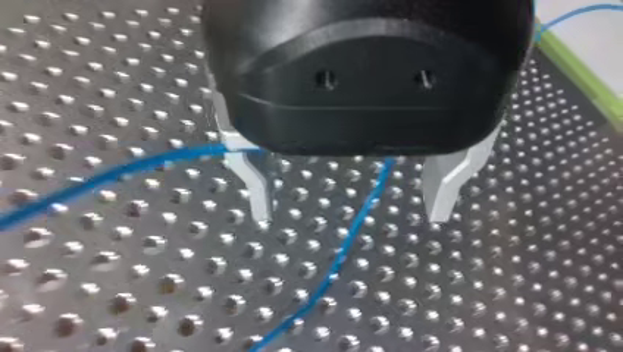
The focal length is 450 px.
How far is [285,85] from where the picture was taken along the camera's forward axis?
83 millimetres

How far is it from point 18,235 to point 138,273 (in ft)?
0.16

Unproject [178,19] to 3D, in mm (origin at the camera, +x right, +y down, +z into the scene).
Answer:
(-88, -108, 285)

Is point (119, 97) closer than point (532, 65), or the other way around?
point (119, 97)

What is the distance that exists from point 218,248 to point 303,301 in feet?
0.15

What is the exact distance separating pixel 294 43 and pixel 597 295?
11.55 inches

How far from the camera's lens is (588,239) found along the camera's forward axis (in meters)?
0.31

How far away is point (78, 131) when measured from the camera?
0.711ft

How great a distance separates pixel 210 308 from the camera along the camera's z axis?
0.19 m

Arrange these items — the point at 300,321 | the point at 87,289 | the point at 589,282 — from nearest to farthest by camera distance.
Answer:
the point at 87,289 → the point at 300,321 → the point at 589,282

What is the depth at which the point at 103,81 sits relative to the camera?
9.33 inches

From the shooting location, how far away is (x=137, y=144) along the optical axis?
0.22m

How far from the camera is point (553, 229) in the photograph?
306mm

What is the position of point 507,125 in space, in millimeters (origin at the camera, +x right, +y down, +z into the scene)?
(152, -51, 357)

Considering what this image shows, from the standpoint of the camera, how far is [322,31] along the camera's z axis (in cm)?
7.5

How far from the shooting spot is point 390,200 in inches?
10.48

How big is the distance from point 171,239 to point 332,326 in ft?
0.28

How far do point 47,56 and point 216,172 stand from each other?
10.7cm

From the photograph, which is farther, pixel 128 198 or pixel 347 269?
pixel 347 269

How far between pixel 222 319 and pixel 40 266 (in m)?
0.07

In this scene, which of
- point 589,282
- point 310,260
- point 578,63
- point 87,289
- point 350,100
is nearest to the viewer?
point 350,100

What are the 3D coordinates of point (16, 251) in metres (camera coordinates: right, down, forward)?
(-0.118, 0.024, 0.177)

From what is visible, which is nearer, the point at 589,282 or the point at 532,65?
the point at 589,282
